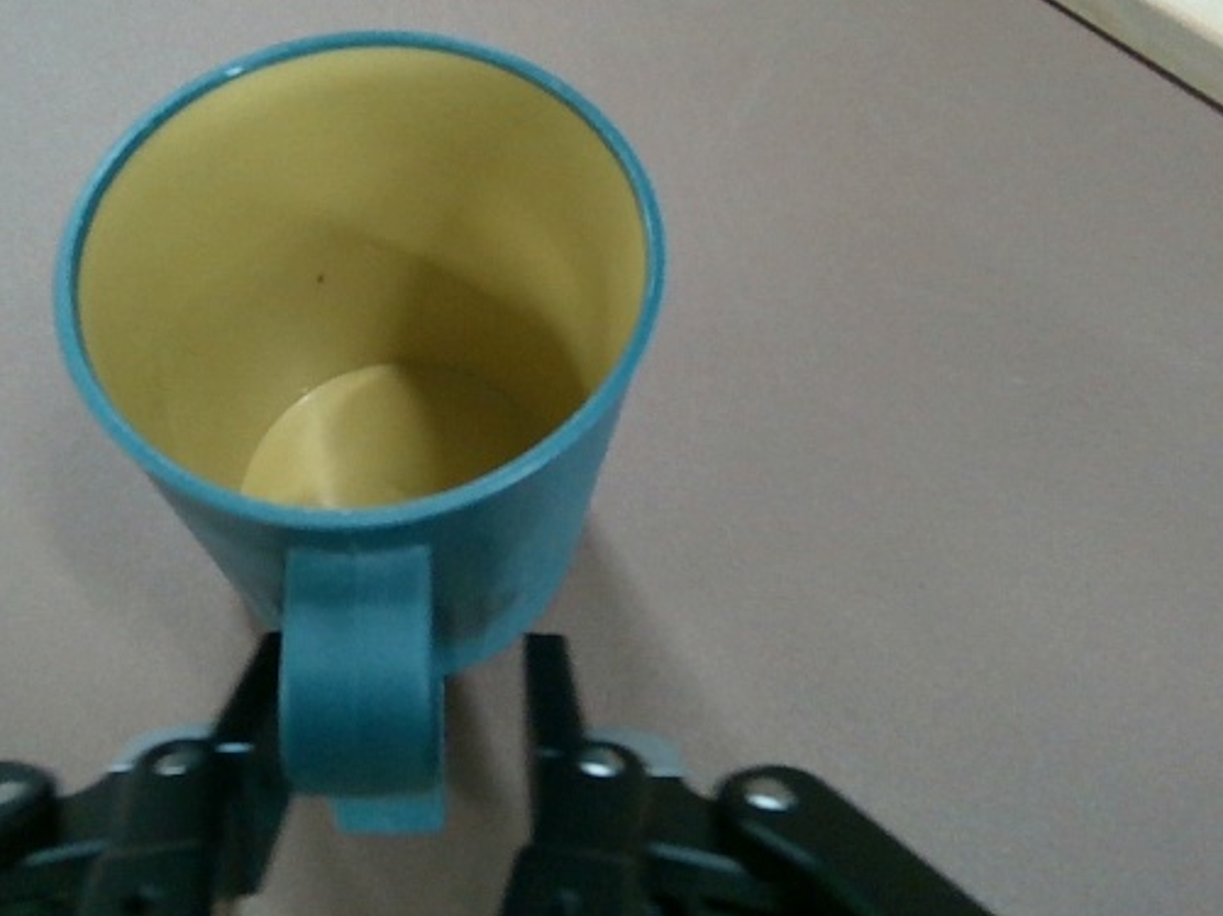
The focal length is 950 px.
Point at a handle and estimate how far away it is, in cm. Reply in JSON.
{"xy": [406, 660], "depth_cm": 10.5}
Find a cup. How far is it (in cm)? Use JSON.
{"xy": [355, 330], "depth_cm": 20.8}
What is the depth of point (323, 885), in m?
0.171
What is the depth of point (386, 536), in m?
0.106
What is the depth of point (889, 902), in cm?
9.1
